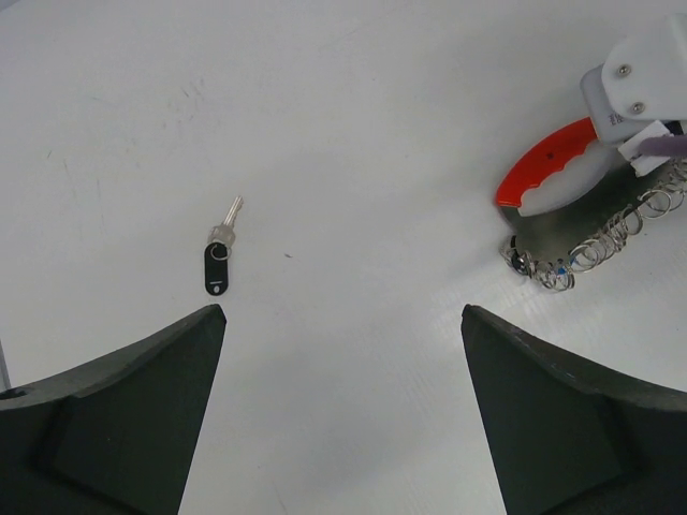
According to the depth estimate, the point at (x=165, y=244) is 39 cm from the camera.
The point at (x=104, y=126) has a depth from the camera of 43 cm.
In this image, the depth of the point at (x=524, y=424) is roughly 10 cm.
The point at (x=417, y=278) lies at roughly 35 cm from the camera.
